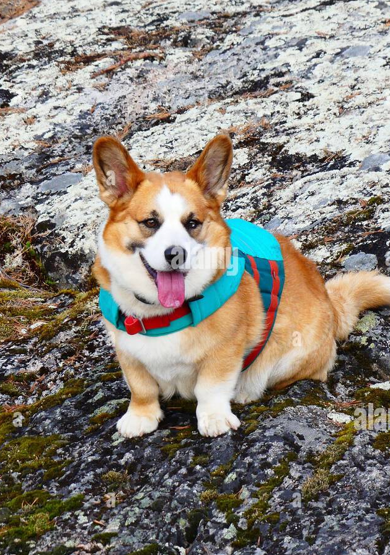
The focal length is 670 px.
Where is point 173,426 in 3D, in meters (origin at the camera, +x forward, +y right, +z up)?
(3.50, -0.11, -0.78)

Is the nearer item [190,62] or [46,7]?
[190,62]

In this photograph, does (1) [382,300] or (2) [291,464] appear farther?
(1) [382,300]

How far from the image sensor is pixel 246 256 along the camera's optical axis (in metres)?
3.73

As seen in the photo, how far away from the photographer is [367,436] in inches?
123

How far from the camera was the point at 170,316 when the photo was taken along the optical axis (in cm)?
333

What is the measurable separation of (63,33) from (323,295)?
5166 mm

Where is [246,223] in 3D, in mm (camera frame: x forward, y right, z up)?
(4009, 309, 322)

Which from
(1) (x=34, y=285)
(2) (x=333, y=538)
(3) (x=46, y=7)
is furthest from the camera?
(3) (x=46, y=7)

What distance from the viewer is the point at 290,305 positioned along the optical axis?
12.8 feet

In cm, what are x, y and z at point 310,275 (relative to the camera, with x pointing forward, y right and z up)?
(409, 71, 1)

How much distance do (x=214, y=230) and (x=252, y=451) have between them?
1.13m

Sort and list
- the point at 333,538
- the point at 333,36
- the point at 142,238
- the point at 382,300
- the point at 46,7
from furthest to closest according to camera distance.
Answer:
the point at 46,7 > the point at 333,36 > the point at 382,300 > the point at 142,238 > the point at 333,538

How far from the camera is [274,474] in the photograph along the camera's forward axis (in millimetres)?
2927

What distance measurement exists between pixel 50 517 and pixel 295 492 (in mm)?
1046

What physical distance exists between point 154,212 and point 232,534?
154 cm

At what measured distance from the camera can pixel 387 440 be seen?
311 centimetres

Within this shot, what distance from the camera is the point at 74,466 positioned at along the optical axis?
10.4ft

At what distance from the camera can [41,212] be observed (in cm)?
569

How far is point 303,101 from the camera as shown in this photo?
606 centimetres

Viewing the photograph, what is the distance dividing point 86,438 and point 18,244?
2.58 m

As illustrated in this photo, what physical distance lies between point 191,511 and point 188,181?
5.41 ft

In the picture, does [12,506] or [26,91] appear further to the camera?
[26,91]
